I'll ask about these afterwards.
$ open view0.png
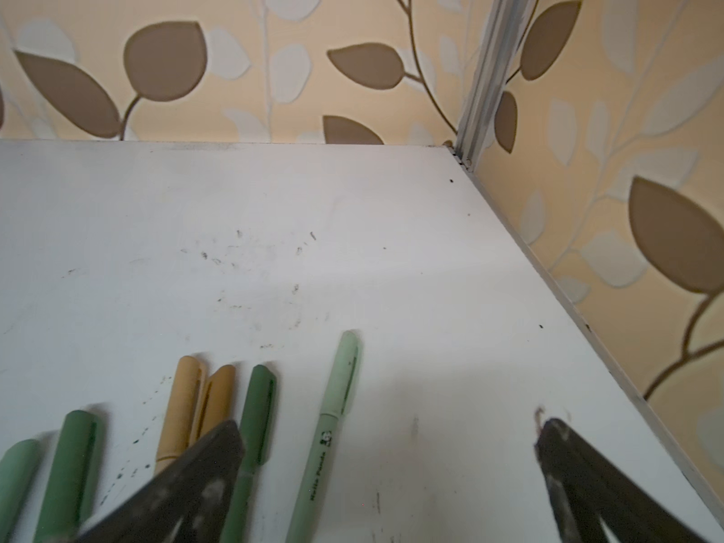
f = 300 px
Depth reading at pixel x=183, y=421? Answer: about 18.8 cm
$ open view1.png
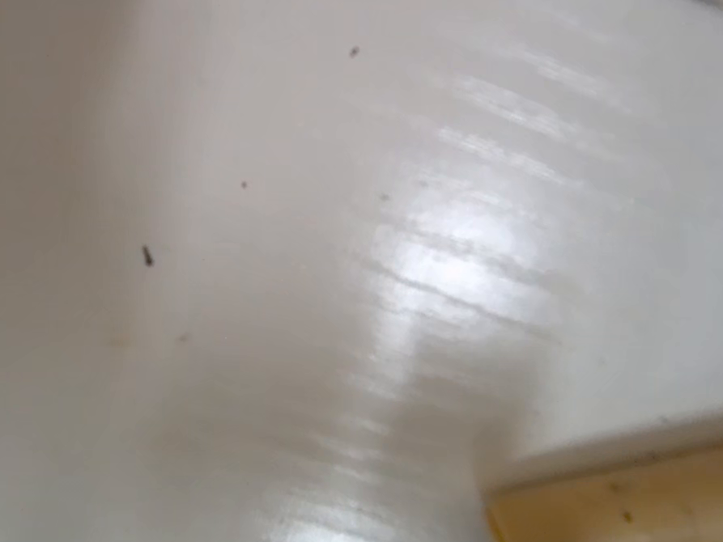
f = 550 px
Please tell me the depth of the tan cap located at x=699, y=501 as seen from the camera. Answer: about 9.2 cm
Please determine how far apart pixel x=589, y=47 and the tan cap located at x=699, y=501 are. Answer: about 6.5 cm
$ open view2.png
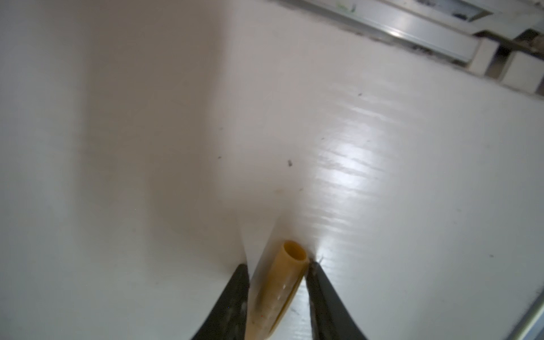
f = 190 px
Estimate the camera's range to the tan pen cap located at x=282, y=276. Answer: about 8.6 cm
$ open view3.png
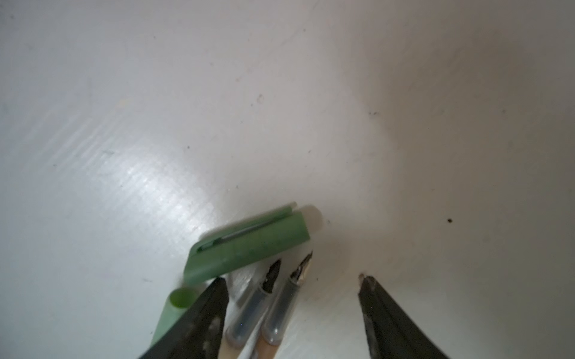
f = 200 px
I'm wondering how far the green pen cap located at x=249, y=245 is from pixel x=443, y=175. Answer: about 10.3 cm
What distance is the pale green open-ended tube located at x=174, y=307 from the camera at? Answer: about 8.9 cm
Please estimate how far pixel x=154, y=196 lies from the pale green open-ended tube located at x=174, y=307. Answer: about 4.7 cm
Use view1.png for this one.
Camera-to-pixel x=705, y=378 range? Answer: about 9.7 cm
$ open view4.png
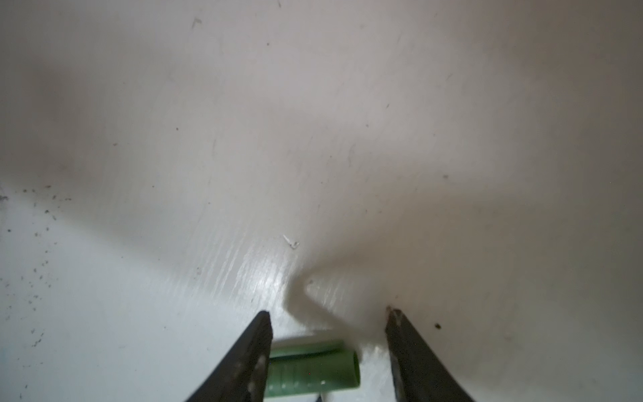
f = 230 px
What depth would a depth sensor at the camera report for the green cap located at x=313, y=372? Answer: about 10.0 cm
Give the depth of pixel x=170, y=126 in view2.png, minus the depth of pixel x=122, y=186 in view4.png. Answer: -3.6 cm
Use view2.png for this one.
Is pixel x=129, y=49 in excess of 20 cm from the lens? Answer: no
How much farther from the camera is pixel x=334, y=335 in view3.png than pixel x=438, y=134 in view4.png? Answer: 2.5 cm
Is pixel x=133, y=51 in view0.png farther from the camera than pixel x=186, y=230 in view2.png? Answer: yes
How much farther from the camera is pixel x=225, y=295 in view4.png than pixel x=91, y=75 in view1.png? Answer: 4.3 cm
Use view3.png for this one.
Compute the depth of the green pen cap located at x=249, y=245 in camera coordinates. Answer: about 9.0 cm
